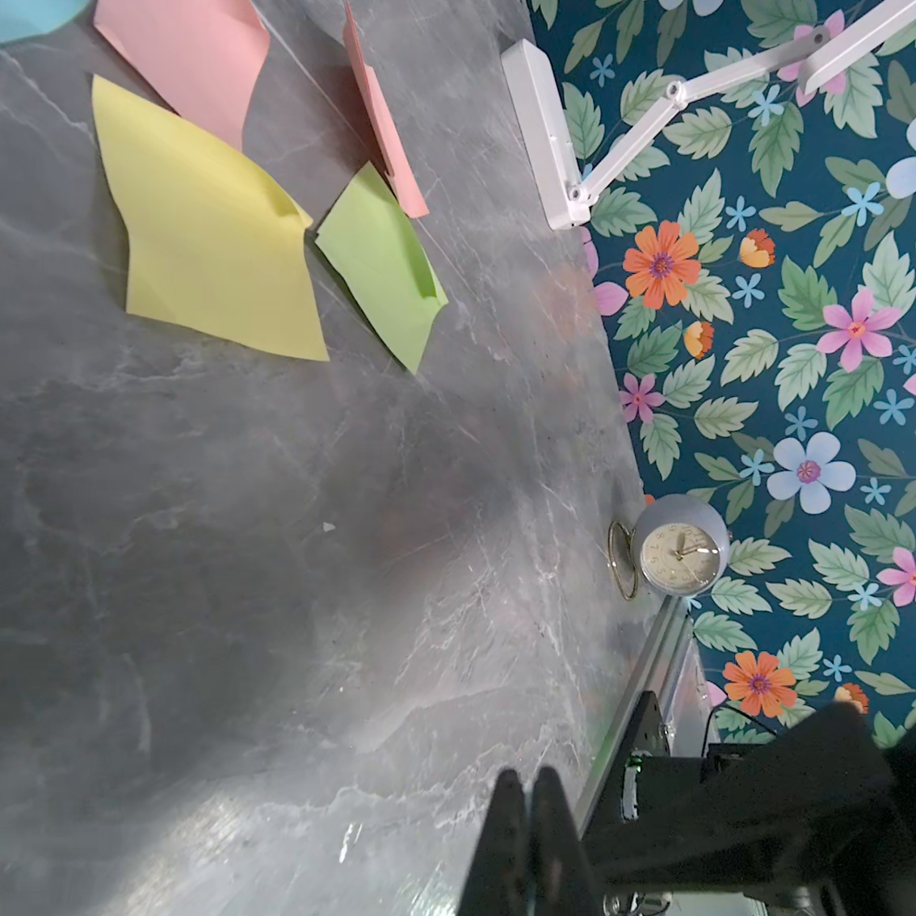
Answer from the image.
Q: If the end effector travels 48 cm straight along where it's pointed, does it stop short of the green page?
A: No.
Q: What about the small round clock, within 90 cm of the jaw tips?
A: Yes.
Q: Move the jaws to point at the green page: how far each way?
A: Left: 8.5 cm and up: 7.1 cm.
